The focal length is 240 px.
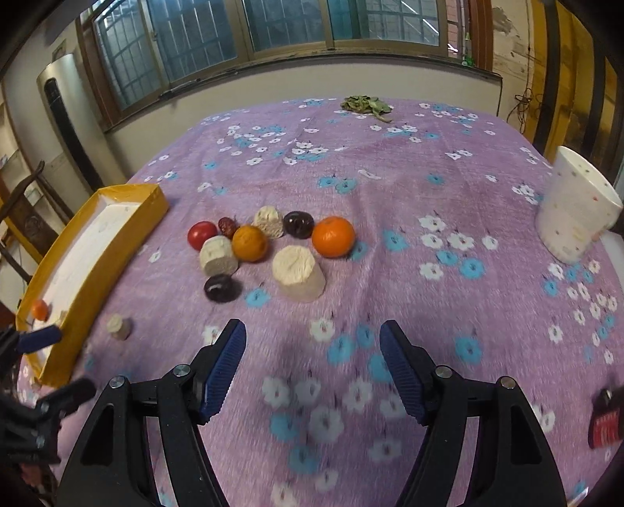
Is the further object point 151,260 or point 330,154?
point 330,154

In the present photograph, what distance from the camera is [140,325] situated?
183 millimetres

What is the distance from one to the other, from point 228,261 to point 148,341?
0.108m

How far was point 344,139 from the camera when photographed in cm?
34.8

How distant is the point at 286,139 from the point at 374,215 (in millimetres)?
249

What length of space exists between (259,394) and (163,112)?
1.751 metres

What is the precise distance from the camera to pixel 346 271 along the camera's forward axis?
191 mm

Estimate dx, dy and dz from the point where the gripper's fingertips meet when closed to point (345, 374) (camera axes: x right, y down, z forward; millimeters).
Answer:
(21, 37, 11)

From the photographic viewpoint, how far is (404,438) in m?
0.107

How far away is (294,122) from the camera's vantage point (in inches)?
16.98

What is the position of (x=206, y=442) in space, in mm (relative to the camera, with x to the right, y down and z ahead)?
(-70, 124, 116)

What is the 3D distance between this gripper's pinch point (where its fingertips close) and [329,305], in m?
0.046

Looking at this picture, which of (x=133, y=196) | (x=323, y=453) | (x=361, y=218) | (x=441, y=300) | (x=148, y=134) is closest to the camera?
(x=323, y=453)

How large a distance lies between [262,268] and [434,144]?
0.327 meters

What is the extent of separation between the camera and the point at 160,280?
21.5 cm

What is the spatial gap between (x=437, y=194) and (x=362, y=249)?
124 millimetres

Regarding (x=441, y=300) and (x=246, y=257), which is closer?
(x=441, y=300)

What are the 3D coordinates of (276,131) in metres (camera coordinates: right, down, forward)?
(-0.065, -0.248, 0.413)

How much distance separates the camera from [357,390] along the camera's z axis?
5.20 inches

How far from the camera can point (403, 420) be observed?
115 mm

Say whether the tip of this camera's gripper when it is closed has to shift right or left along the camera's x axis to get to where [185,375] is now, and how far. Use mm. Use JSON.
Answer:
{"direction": "left", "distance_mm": 44}

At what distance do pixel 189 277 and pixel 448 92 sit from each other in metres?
1.336

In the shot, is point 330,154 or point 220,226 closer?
point 220,226

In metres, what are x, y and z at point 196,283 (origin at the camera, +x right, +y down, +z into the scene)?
(-0.106, 0.021, 0.205)

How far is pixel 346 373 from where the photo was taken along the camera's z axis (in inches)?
5.53

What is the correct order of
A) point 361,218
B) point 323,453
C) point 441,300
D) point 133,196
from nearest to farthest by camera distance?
point 323,453 → point 441,300 → point 361,218 → point 133,196

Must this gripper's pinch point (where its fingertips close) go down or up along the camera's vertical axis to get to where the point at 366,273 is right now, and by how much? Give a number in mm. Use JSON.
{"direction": "up", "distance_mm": 26}
